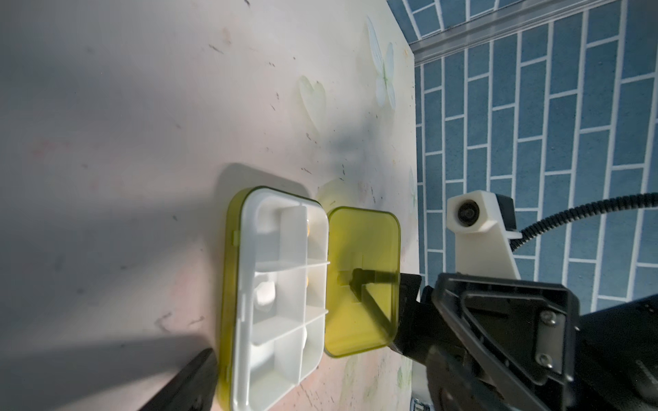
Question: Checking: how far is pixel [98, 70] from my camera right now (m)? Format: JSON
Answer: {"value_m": 0.066}

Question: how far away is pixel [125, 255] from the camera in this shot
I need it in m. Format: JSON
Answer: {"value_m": 0.072}

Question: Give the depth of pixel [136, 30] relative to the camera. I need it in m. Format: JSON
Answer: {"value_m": 0.073}

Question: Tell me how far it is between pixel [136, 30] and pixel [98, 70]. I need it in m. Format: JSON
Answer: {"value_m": 0.019}

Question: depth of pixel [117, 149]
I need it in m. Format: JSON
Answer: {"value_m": 0.069}

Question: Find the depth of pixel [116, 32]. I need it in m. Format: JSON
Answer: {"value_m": 0.069}

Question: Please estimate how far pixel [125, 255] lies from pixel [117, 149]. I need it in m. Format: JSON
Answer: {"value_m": 0.030}

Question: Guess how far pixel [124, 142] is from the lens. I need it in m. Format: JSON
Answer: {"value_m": 0.071}

